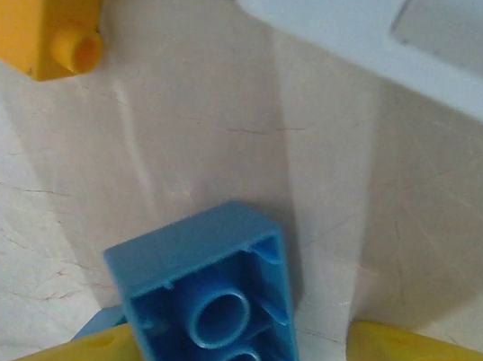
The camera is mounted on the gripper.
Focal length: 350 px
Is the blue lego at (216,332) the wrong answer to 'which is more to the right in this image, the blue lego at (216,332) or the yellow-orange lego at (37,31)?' no
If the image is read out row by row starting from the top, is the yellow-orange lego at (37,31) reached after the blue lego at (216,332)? no
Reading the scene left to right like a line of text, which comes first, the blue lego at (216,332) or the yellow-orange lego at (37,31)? the yellow-orange lego
